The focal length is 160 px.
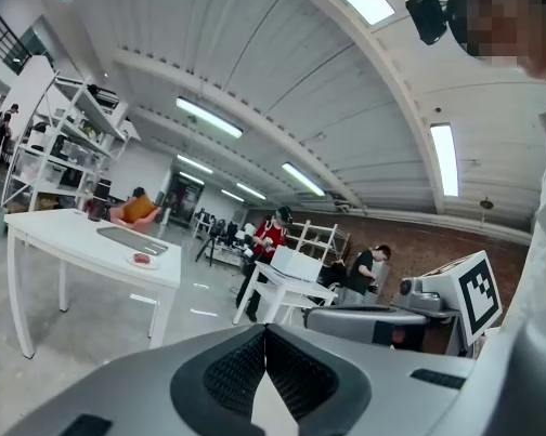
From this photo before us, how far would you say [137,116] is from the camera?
3.24 m

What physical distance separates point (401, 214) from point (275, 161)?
3060mm

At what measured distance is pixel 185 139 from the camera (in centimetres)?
433.5

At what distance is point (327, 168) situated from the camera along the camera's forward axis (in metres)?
3.35

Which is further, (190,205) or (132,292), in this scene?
(190,205)

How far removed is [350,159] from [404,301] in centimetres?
317.1

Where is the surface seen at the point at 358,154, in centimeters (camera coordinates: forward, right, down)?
(260.4, 144.1, -111.4)

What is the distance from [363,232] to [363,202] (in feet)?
2.69

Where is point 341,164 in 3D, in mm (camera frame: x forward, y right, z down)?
(3062, 1331, -1051)

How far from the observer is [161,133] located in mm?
4302

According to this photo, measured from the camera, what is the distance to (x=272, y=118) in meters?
2.60

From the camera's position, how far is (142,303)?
3.940 ft

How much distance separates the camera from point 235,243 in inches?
148.71

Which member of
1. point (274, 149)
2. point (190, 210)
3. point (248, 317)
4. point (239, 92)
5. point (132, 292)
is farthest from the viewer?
point (190, 210)

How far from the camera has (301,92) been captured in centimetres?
193.0

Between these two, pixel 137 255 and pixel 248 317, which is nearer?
pixel 137 255

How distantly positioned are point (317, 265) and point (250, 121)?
7.879 feet

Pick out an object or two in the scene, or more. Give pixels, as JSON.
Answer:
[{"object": "distant tabletop", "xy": [61, 228]}]
